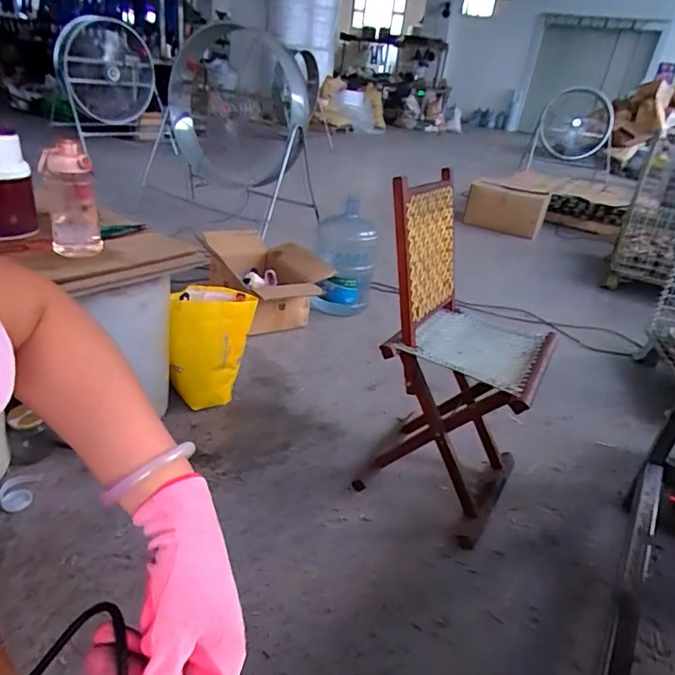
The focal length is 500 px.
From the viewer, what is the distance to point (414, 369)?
1.08 meters

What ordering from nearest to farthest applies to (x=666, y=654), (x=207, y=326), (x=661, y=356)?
1. (x=666, y=654)
2. (x=207, y=326)
3. (x=661, y=356)

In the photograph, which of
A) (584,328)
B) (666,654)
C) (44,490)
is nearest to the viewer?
(666,654)

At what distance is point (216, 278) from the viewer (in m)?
1.92

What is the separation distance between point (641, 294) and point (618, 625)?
2.02 metres

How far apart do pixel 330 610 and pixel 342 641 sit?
0.203 ft

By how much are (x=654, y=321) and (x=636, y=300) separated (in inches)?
18.15

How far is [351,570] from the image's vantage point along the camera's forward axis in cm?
103.2

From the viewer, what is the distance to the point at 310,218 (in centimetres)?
285.2

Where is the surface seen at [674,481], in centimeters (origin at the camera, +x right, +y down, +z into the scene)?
(83.0, 35.5, 122.2)

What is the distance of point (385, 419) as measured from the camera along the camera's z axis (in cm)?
156.8

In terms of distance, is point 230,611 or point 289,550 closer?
point 230,611

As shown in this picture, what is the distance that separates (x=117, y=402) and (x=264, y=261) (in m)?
1.76

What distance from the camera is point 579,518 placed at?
4.039 ft

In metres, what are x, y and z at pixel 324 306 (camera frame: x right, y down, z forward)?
(-0.057, -0.129, 2.095)

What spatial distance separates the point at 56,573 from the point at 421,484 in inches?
32.32

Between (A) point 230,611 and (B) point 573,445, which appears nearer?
(A) point 230,611

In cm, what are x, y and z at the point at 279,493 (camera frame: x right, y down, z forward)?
(-14.0, 38.0, 120.6)

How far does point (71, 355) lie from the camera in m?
0.34

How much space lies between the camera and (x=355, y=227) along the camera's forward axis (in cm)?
194.7

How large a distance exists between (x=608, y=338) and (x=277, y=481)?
5.457 feet

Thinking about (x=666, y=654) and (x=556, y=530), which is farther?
(x=556, y=530)

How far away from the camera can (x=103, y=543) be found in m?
1.01
